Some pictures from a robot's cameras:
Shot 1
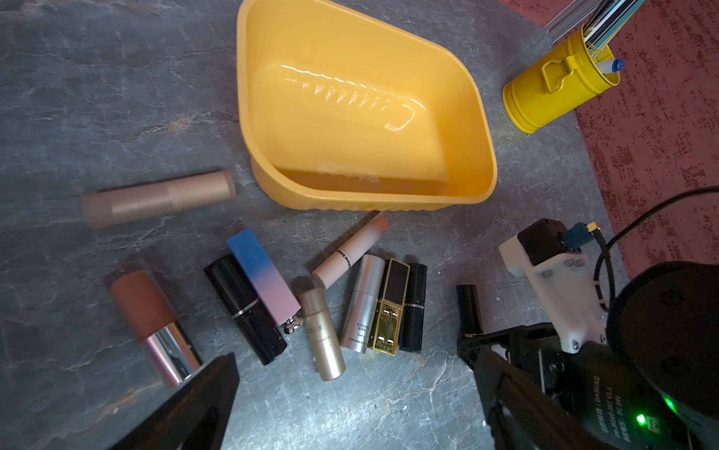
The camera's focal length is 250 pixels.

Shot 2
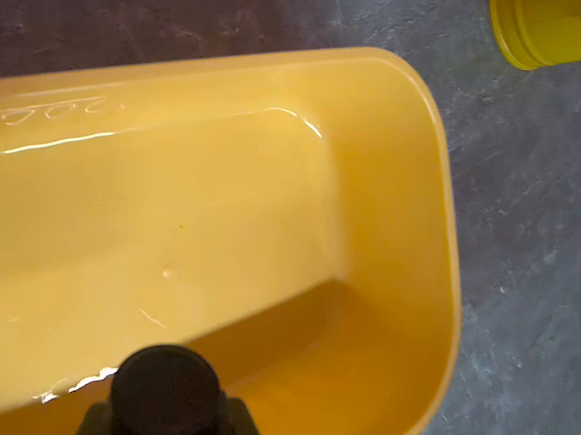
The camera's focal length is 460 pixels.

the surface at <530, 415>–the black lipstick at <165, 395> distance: 0.44 meters
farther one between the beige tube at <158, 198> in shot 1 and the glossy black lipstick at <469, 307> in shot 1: the glossy black lipstick
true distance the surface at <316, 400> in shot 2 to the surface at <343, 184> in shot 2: 0.11 meters
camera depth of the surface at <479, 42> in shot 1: 0.44 meters
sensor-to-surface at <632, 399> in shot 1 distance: 0.14 meters
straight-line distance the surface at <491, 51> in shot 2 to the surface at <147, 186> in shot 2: 0.30 meters
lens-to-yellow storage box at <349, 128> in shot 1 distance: 0.27 meters
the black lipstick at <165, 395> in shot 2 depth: 0.08 meters
